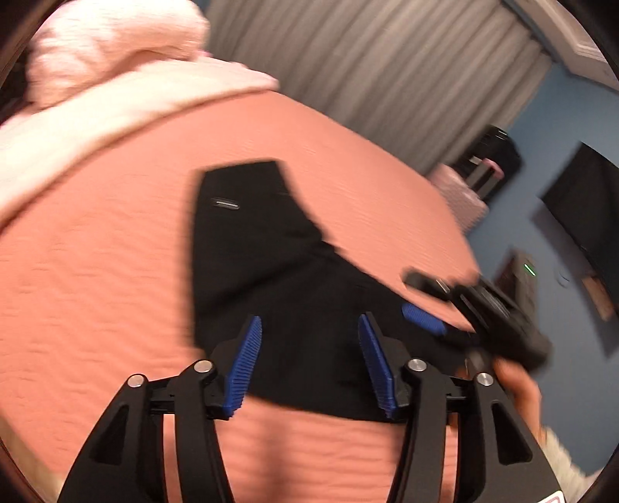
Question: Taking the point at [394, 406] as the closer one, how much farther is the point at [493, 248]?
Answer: 112.9 centimetres

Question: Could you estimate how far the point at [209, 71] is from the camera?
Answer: 60.1 centimetres

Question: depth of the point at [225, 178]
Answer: 35.8 centimetres

